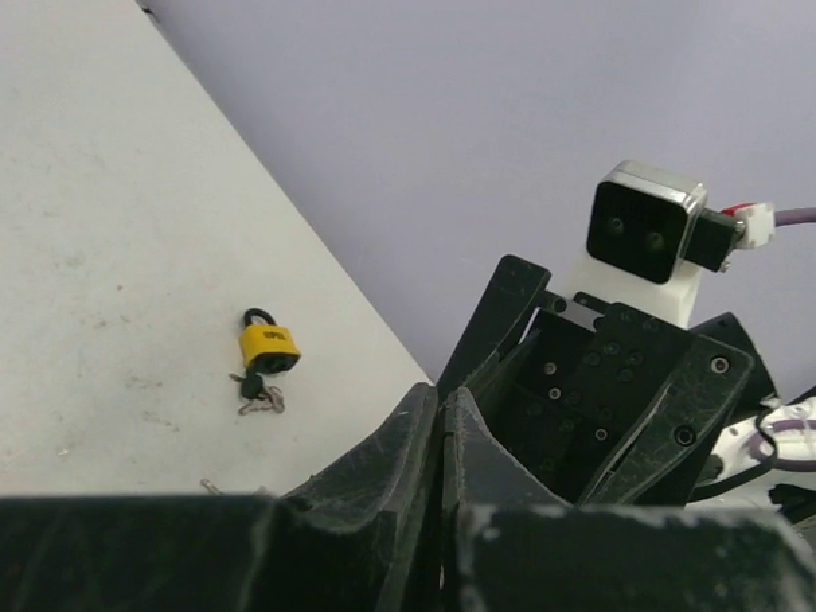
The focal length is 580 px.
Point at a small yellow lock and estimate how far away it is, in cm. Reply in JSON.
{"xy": [270, 353], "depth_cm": 52.0}
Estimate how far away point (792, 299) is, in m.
0.742
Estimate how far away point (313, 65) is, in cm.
72.8
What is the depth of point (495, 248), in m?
0.755
